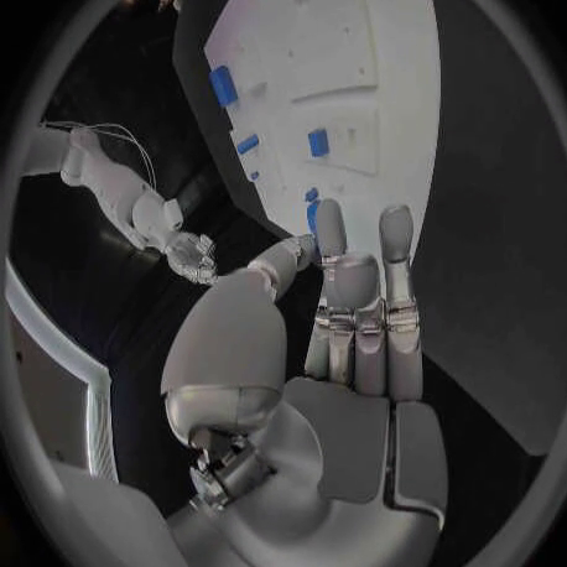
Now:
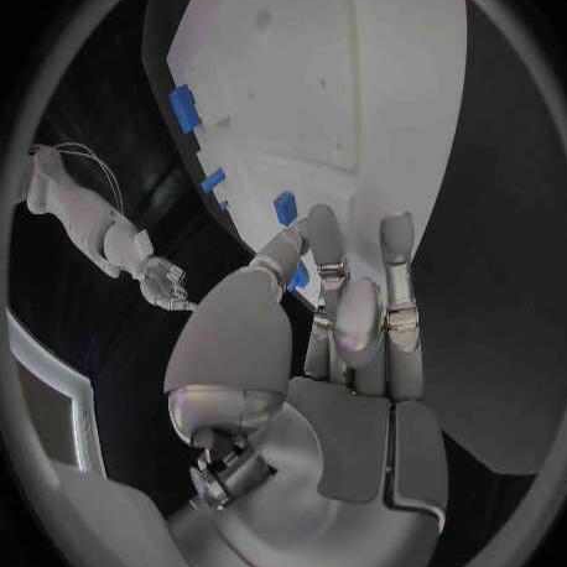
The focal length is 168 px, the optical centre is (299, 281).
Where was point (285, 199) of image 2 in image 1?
[318, 133]
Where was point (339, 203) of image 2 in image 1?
[365, 124]
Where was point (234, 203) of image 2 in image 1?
[265, 172]
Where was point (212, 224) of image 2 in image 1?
[236, 225]
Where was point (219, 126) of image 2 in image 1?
[255, 96]
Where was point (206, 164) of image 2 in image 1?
[238, 137]
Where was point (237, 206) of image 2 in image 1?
[267, 174]
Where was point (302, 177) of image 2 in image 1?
[332, 114]
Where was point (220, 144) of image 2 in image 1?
[255, 113]
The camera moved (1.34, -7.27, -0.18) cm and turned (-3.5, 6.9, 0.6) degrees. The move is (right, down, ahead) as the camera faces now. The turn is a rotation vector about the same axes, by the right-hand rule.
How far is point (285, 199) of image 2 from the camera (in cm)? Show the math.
In image 1: (318, 133)
Lens distortion: too large to triangulate
Estimated depth: about 14.2 cm
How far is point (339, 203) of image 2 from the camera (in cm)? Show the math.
In image 1: (365, 124)
Lens distortion: too large to triangulate
Estimated depth: about 11.8 cm
